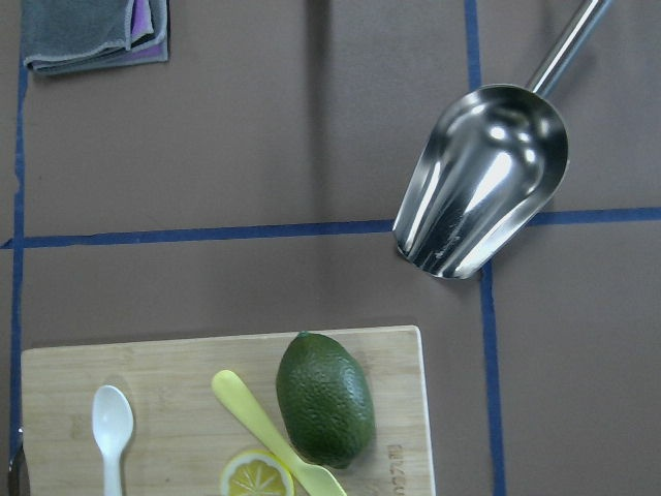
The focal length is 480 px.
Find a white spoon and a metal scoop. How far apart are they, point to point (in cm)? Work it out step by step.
White spoon: at (111, 408), depth: about 37.9 cm
Metal scoop: at (492, 164), depth: about 35.6 cm
Difference in the image plane: about 35.1 cm
Depth difference = 37.9 - 35.6 = 2.3 cm
Straight-line distance = sqrt(difference in the image plane^2 + depth difference^2) = sqrt(35.1^2 + 2.3^2) = 35.2 cm
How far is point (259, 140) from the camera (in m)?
0.407
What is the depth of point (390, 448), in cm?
36.1
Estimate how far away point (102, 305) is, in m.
0.411
